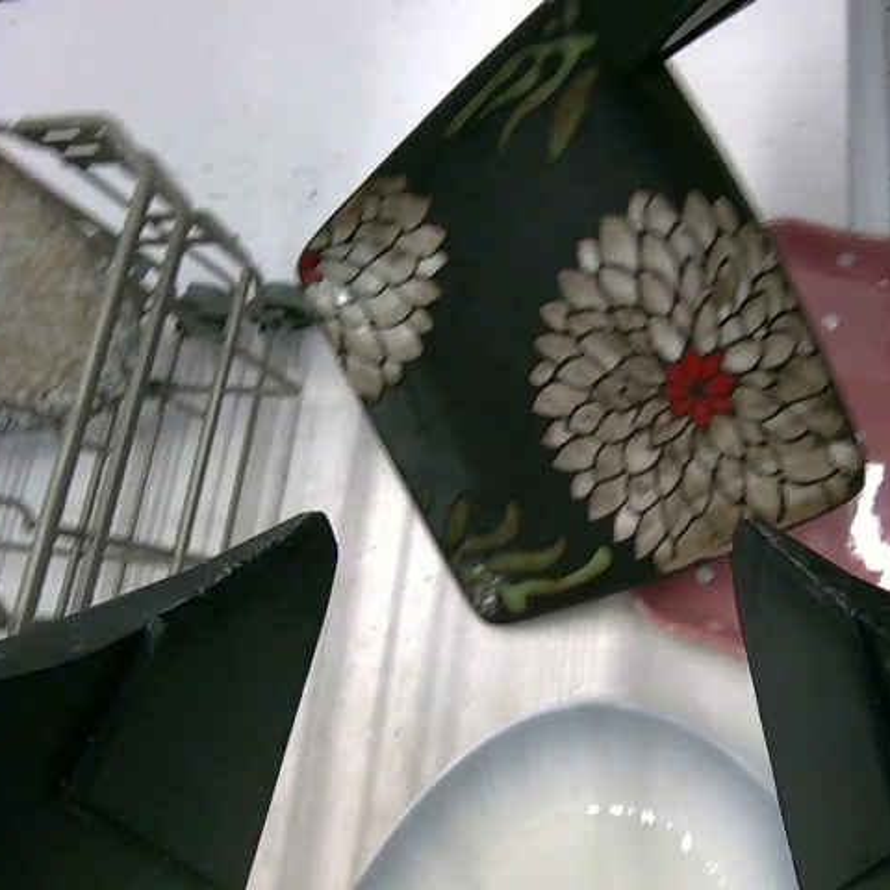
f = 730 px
**Question:** Find the black floral square plate at 555,305 in the image. Is the rack at 106,529 to the right or left of it?
1: right
2: left
**Answer:** 2

**Question:** Against the black floral square plate at 555,305, is the rack at 106,529 down or up in the picture?
1: down
2: up
**Answer:** 1

**Question:** Hey, if I nudge the gripper 0.02 meters forward, are the fingertips going to end up short of the rack at 106,529?
1: Yes
2: No
**Answer:** 1

